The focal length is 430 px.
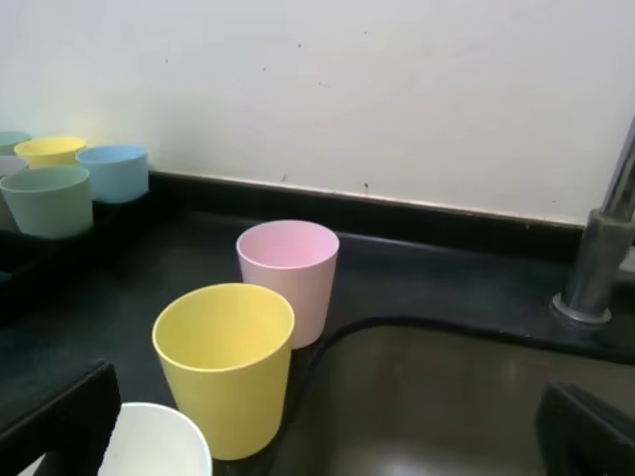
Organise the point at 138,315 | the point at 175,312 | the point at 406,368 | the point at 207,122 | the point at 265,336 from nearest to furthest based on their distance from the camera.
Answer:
the point at 175,312
the point at 265,336
the point at 406,368
the point at 138,315
the point at 207,122

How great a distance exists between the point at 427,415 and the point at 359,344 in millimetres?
82

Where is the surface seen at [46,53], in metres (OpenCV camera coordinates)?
(-0.332, -0.227, 0.538)

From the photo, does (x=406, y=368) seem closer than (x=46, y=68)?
Yes

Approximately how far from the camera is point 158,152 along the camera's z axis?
558mm

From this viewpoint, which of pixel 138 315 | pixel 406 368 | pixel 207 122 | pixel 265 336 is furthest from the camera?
pixel 207 122

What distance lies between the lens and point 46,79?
554 mm

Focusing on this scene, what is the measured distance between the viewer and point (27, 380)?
1.015 feet

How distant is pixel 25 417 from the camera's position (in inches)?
2.89

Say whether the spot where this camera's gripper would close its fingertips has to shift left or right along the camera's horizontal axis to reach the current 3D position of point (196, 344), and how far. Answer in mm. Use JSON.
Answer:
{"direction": "left", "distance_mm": 79}

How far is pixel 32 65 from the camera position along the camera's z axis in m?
0.551

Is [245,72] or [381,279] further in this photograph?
[245,72]

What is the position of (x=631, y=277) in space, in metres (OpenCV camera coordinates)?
(0.260, 0.032, 0.350)

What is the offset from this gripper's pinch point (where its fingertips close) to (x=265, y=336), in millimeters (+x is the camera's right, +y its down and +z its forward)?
(-36, 32, 181)

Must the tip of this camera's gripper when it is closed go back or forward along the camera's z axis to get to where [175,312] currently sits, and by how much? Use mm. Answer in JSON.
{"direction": "forward", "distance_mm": 159}

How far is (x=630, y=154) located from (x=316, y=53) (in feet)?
0.986

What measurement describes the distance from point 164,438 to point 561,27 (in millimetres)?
451

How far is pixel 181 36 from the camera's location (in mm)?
483

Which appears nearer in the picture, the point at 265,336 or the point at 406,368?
the point at 265,336

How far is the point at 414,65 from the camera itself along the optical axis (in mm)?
432

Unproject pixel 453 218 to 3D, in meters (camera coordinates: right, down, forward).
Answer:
(0.148, -0.021, 0.471)

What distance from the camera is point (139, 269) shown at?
446 mm

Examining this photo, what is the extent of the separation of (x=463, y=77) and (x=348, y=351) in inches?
11.31

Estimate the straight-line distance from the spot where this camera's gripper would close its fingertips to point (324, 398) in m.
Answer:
0.236

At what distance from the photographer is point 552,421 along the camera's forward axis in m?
0.089

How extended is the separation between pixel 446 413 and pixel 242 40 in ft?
1.352

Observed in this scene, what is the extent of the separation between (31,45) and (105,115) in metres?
0.117
